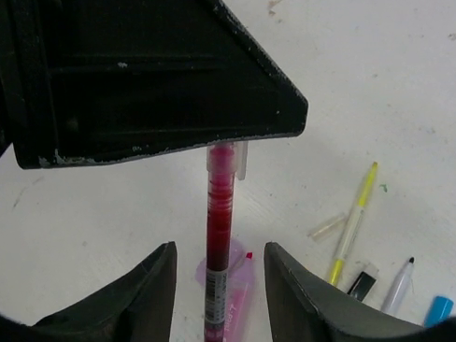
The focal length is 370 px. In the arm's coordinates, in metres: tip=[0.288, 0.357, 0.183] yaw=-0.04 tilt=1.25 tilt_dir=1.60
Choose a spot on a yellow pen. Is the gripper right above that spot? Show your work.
Yellow pen: at (350, 230)
Spot straight below the gripper: (218, 236)
Error right in the image ≈ 0.074 m
Error up in the image ≈ 0.040 m
Image right, in the arm's axes = (cos(yaw), sin(yaw)) = (cos(-0.04), sin(-0.04)) = (0.999, -0.040)
Image up, in the arm's axes = (-sin(yaw), cos(yaw)) = (0.040, 0.999)
Move = error right · image right + error up · image up = 0.074 · (0.999, -0.040) + 0.040 · (0.040, 0.999) = (0.076, 0.037) m
Goal = tip + move = (0.288, 0.357) + (0.076, 0.037) = (0.364, 0.394) m
Distance to move = √(0.076² + 0.037²) = 0.085 m
Lined up (within 0.02 m)? 0.085 ≥ 0.02, so no
